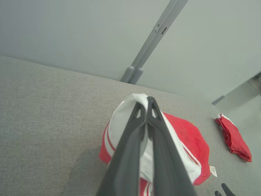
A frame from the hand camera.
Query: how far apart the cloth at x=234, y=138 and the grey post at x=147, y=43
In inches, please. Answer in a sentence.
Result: The Euclidean distance from the cloth at x=234, y=138 to the grey post at x=147, y=43 measures 21.8 in.
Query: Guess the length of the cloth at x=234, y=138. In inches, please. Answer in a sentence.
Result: The real-world length of the cloth at x=234, y=138 comes to approximately 7.9 in.
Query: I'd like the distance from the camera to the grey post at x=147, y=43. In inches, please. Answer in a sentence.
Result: The range from the camera to the grey post at x=147, y=43 is 25.8 in.
